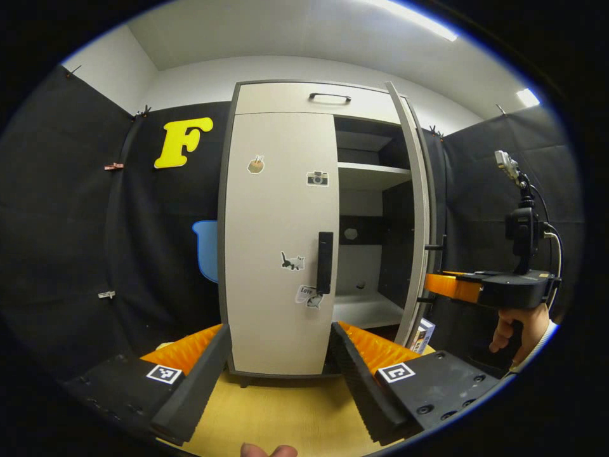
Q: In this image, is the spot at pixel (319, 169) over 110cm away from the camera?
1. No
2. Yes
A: 1
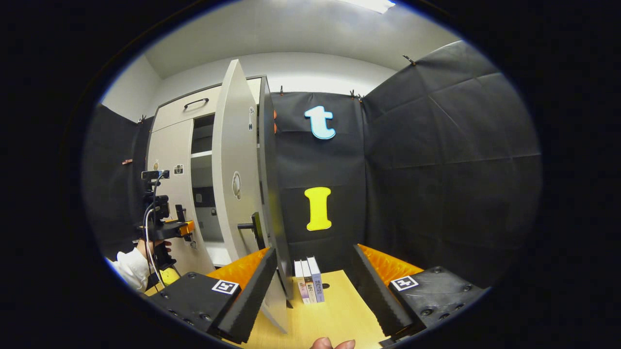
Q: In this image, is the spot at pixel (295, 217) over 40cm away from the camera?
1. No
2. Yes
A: 2
